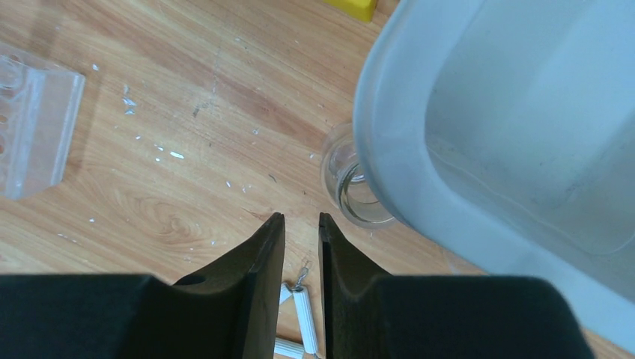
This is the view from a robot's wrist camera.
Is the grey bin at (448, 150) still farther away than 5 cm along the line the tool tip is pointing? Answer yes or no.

yes

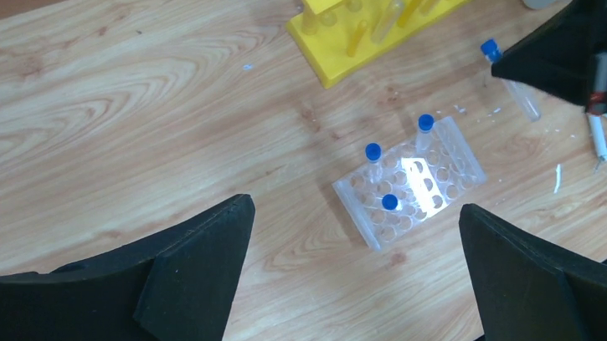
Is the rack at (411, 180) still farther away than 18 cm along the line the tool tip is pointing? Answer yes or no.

no

